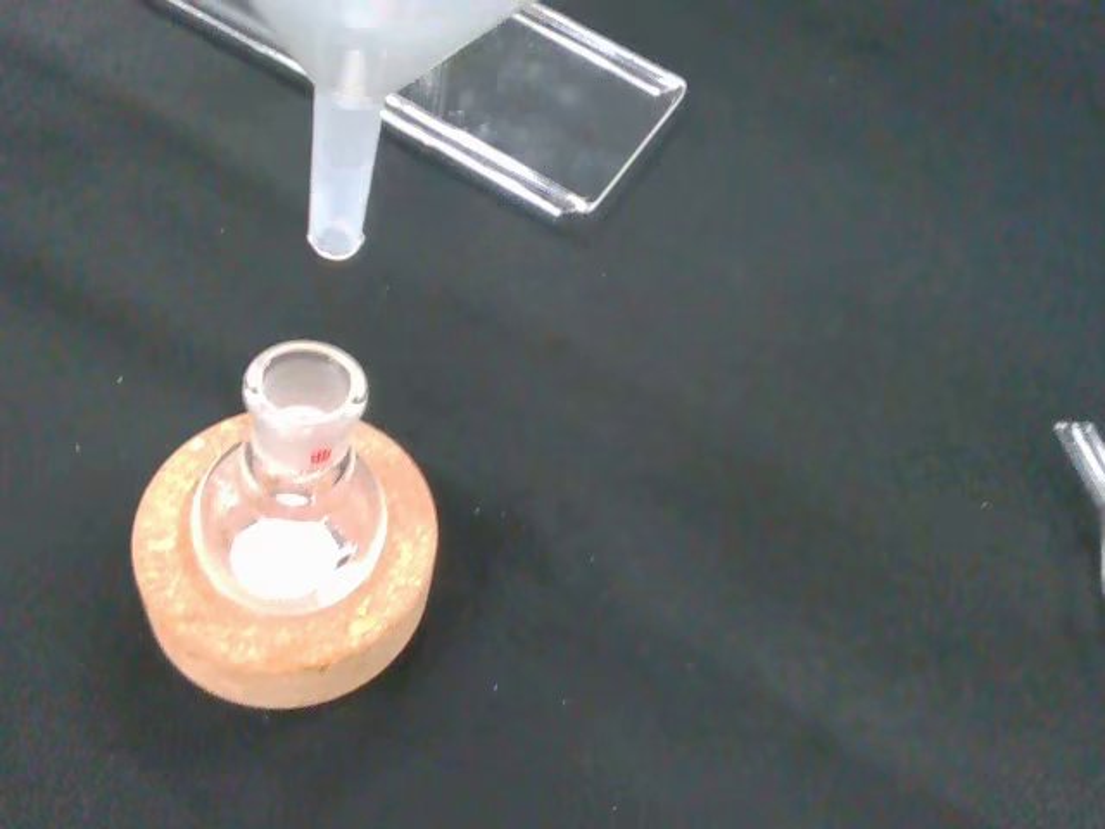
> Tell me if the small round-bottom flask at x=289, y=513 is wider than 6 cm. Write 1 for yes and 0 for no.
0
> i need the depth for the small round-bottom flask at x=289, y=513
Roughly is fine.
roughly 26 cm
